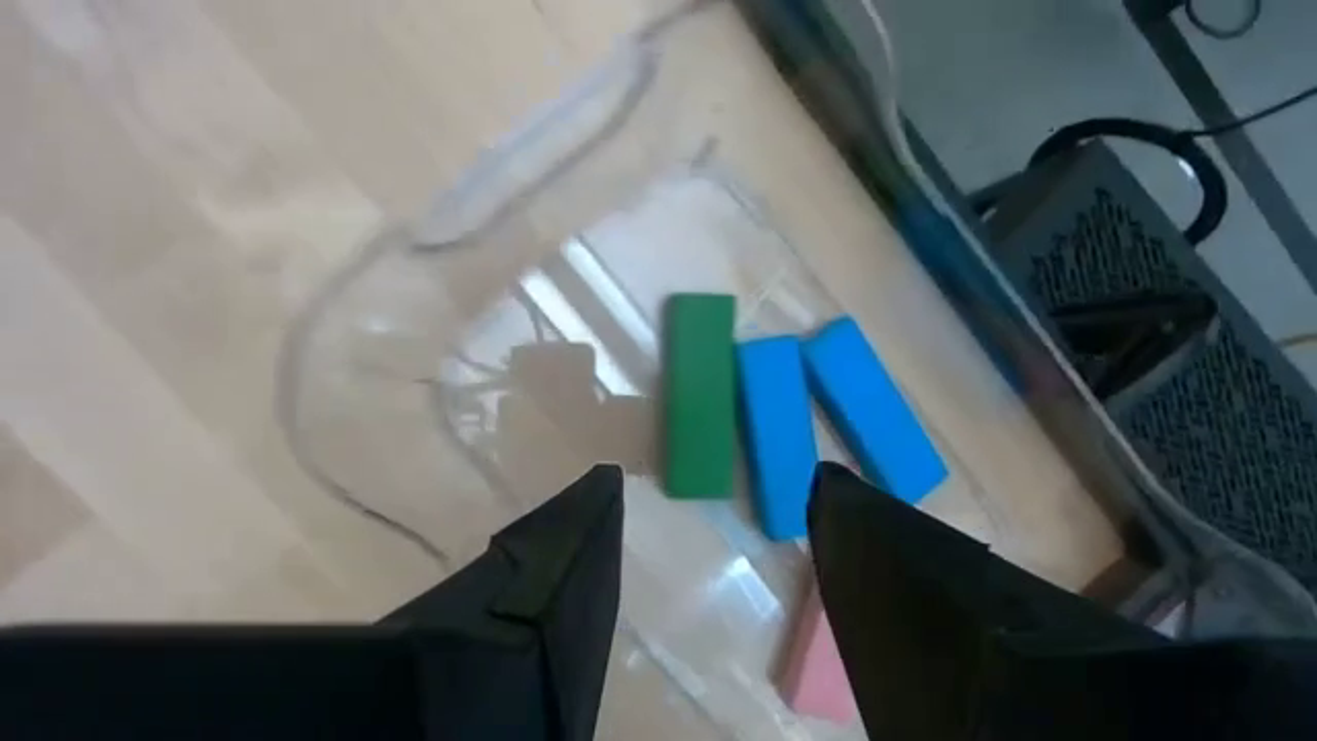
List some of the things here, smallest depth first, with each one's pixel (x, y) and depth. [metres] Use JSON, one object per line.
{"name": "green block", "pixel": [700, 402], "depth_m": 0.240}
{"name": "blue block", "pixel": [778, 439], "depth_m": 0.245}
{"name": "clear plastic container", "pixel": [478, 355], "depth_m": 0.245}
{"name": "pink block", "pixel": [813, 682], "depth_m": 0.251}
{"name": "blue block", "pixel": [859, 398], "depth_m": 0.251}

